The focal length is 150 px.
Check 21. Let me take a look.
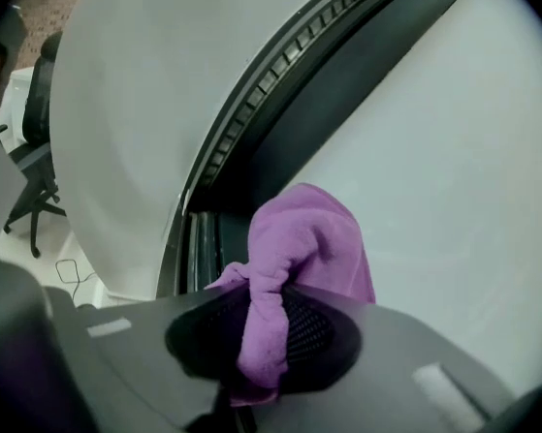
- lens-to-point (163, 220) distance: 25 centimetres
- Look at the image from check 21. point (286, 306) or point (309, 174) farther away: point (309, 174)
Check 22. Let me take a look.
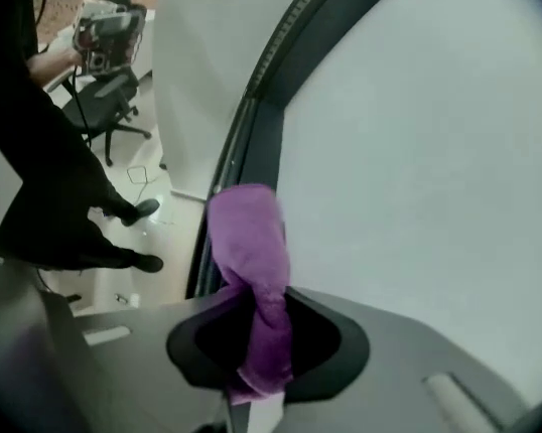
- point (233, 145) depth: 21 centimetres
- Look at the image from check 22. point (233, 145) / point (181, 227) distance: 97 centimetres
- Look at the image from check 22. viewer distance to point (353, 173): 11 centimetres
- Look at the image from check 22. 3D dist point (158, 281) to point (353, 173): 121 centimetres
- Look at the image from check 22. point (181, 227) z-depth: 98 centimetres
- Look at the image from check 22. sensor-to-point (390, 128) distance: 8 centimetres
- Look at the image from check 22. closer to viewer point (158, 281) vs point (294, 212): point (294, 212)
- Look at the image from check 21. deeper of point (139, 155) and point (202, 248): point (139, 155)
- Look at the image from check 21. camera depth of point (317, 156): 14 centimetres
